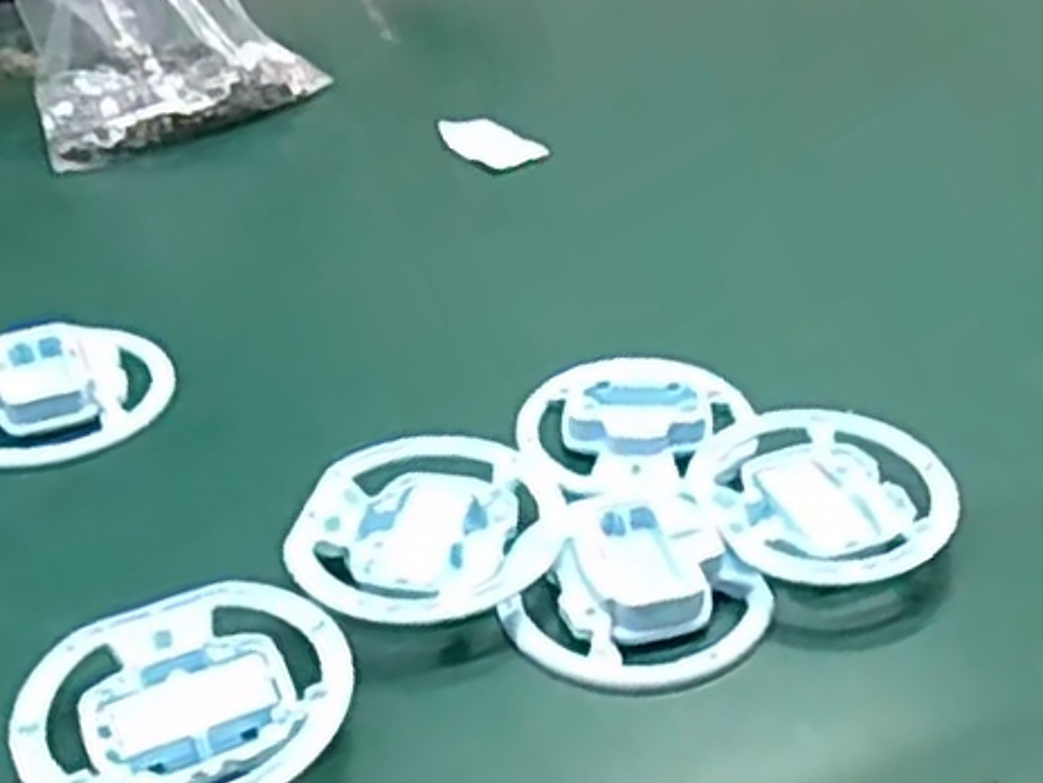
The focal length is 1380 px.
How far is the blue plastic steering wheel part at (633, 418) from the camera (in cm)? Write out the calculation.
Edges: (516, 446), (753, 409)
Physical size ≈ 10.4 cm
Size in pixels = √((753 - 516)² + (446 - 409)²) = 240 px
Distance from the camera = focal length × physical size / size in pixels = 1380 × 10.4 / 240 = 59.8 cm
